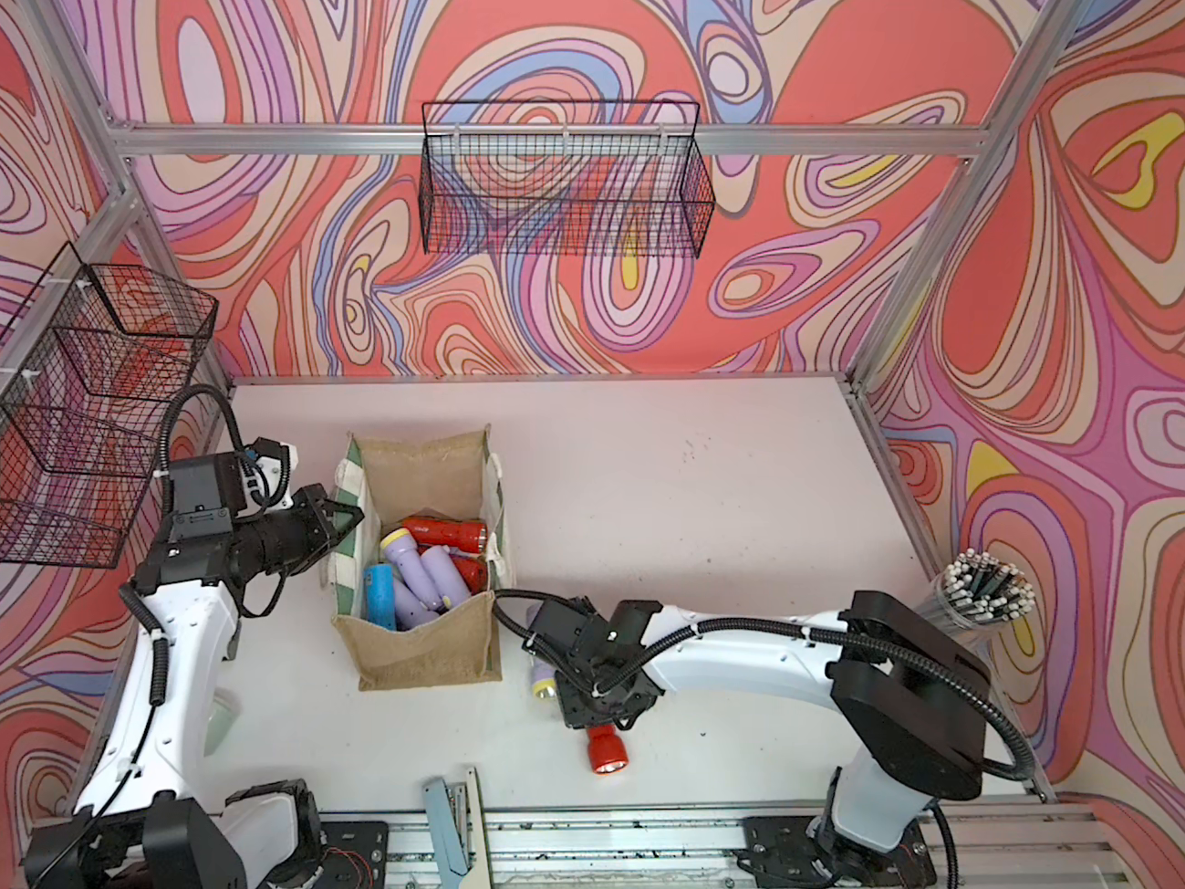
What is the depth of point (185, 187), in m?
0.972
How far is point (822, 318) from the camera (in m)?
1.168
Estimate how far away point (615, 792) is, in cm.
80.3
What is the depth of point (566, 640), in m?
0.678
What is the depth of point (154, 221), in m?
0.997
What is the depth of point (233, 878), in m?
0.440
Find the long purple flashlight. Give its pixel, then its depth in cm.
(434, 569), 88.6 cm
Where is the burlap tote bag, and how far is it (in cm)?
(419, 583), 89.7 cm
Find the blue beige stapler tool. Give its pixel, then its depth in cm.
(457, 809), 76.2 cm
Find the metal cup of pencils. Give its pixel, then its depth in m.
(979, 585), 0.801 m
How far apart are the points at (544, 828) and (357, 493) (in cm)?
45.3
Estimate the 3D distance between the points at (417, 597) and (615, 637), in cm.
34.0
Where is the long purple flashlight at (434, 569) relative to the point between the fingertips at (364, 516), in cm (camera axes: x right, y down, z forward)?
7.3, 8.0, 9.1
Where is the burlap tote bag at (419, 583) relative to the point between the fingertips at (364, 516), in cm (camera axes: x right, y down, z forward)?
5.1, 10.1, 10.2
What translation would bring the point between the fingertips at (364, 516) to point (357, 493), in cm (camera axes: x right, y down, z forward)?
-1.4, -2.6, 2.1
